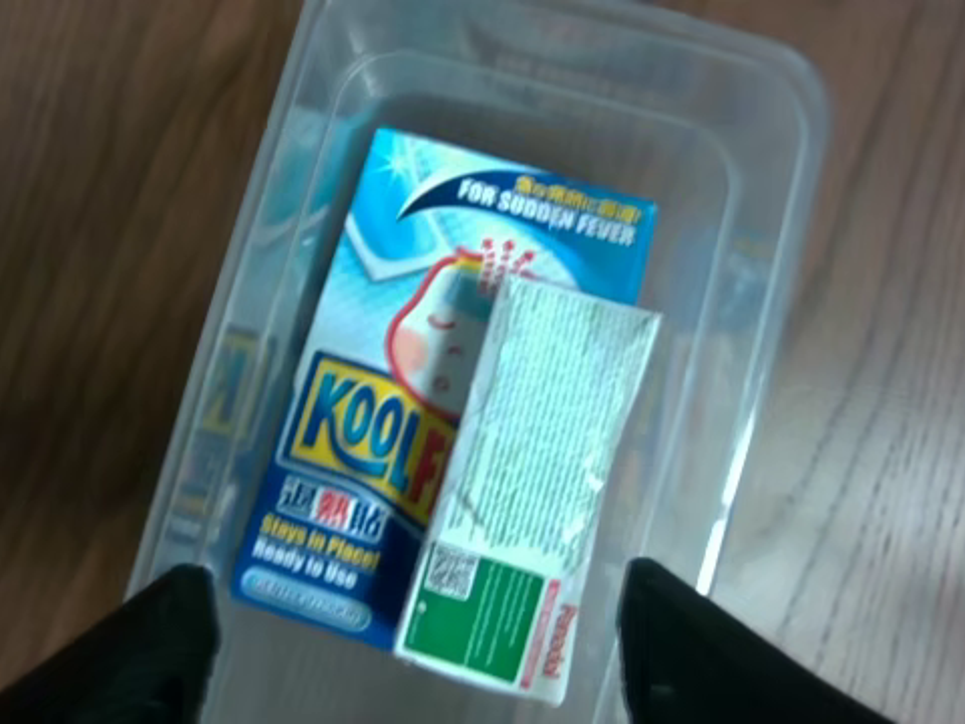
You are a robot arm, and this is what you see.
The fingertips would draw level with the container at (626,97) after a forward move of 0.210m.
In the left-right direction, the container at (626,97) is displaced from the claw by 0.090m right.
According to the wrist camera, the container at (626,97) sits relative to the claw's center line at 0.053m up.
